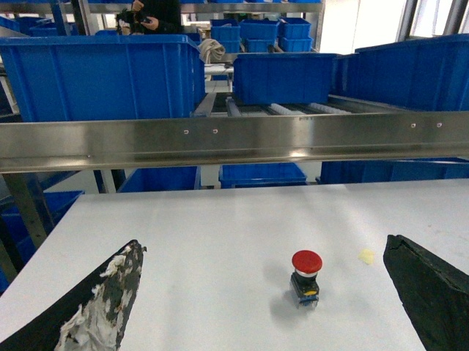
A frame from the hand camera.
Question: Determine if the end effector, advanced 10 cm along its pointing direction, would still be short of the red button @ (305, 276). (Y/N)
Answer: Y

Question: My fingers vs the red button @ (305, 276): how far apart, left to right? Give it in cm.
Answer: 7.1 cm to the right

